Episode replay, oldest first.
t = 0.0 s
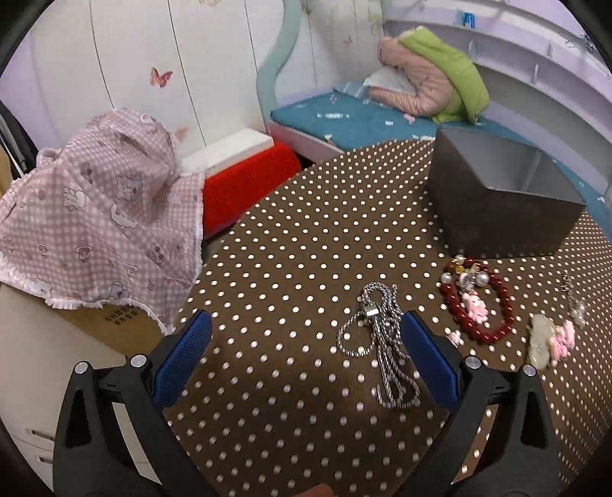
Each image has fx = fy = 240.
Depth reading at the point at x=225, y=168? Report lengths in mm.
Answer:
The camera sees the point at x=225, y=168 at a depth of 1005 mm.
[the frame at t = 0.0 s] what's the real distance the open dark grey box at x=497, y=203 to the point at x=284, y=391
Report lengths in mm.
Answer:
The distance of the open dark grey box at x=497, y=203 from the point at x=284, y=391 is about 172 mm.
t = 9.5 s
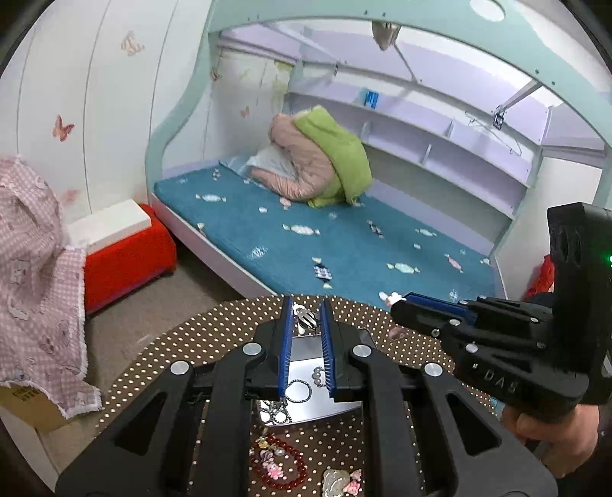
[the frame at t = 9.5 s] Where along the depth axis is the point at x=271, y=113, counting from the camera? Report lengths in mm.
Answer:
The distance from the camera to the point at x=271, y=113 is 1649 mm.
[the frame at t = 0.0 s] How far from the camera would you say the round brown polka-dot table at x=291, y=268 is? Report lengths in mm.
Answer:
The estimated depth of the round brown polka-dot table at x=291, y=268 from the camera is 171 mm.
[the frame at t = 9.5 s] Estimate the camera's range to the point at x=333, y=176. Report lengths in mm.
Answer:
In camera coordinates, the point at x=333, y=176 has a depth of 1240 mm.
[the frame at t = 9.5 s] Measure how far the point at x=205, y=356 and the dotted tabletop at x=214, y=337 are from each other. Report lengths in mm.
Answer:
Between the point at x=205, y=356 and the dotted tabletop at x=214, y=337, the distance is 33 mm.
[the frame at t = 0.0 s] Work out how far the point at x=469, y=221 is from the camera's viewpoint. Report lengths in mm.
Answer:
The photo places the point at x=469, y=221 at a depth of 132 mm.
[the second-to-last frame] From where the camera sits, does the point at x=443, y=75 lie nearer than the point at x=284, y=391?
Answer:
no
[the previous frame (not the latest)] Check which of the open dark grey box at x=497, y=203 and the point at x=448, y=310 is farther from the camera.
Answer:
Comparing the point at x=448, y=310 and the open dark grey box at x=497, y=203, the more distant object is the point at x=448, y=310.
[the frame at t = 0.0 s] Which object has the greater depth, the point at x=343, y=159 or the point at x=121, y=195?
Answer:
Of the point at x=343, y=159 and the point at x=121, y=195, the one with the larger depth is the point at x=121, y=195.
